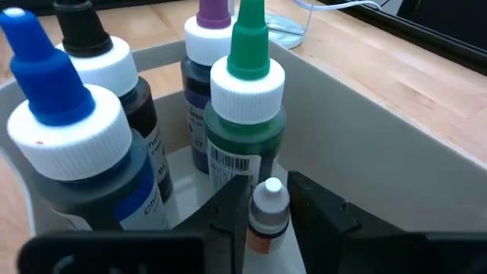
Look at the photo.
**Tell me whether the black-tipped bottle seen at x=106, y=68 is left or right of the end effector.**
left

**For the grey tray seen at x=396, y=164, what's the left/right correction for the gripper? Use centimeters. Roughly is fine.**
6 cm to the right

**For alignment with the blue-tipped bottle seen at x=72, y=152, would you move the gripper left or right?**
left

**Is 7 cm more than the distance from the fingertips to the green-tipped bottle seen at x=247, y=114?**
yes

